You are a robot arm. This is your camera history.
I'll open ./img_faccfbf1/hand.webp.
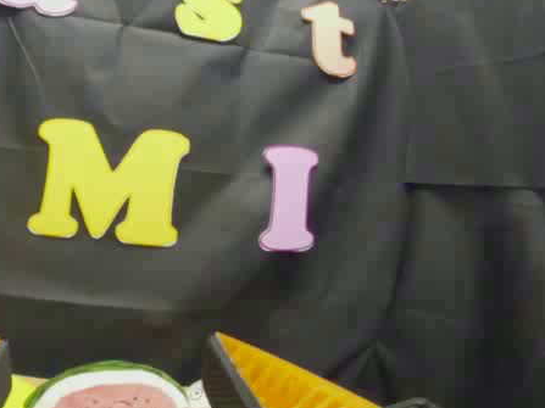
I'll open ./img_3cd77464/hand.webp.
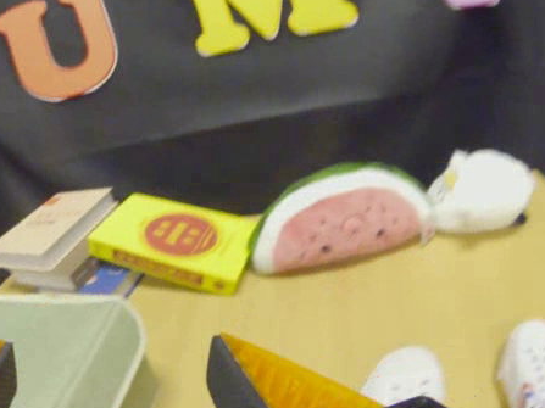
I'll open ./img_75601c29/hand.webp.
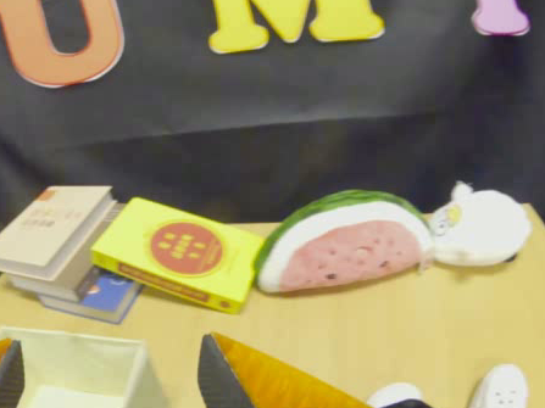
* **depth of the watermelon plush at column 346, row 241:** 0.611 meters
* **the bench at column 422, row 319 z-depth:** 0.574 meters
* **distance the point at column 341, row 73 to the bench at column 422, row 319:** 0.544 meters
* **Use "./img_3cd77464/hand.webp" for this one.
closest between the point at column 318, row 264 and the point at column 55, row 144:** The point at column 318, row 264
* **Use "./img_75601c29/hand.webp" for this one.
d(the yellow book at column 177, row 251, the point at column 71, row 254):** 0.179 meters
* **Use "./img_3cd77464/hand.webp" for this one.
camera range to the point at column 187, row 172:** 0.879 meters
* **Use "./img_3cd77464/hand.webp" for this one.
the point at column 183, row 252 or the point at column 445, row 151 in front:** The point at column 183, row 252
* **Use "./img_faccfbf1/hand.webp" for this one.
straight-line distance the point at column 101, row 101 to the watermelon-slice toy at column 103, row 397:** 0.728 meters
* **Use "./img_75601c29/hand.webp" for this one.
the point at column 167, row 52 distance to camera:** 0.725 meters
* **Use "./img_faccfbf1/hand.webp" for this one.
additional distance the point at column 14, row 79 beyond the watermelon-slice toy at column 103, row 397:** 0.177 meters
